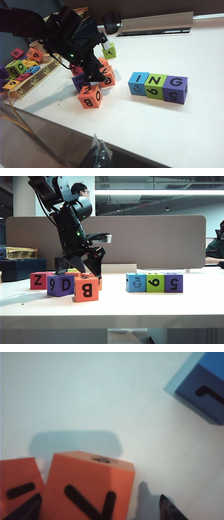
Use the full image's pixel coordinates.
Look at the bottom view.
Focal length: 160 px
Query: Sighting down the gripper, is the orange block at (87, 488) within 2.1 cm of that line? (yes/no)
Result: yes
